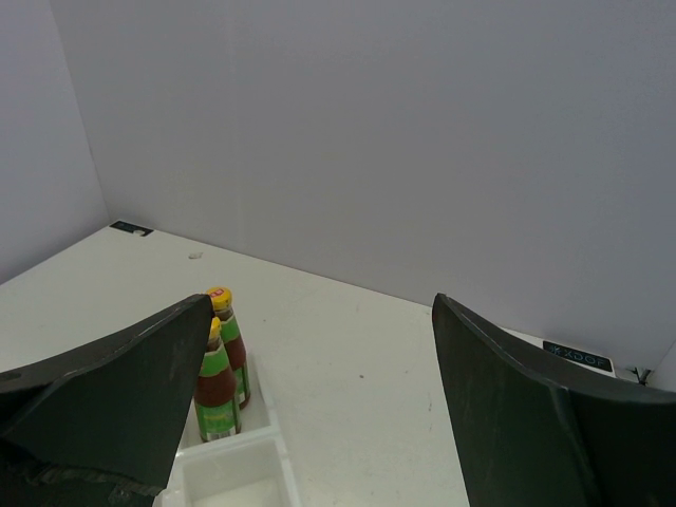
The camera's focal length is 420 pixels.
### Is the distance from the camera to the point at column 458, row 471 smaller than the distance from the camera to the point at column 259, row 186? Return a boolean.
true

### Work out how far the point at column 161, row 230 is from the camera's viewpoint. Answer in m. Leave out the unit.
0.981

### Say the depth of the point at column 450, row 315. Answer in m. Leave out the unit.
0.131

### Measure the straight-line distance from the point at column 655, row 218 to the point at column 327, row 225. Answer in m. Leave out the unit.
0.523

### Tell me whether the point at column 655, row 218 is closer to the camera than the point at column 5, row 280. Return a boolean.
true

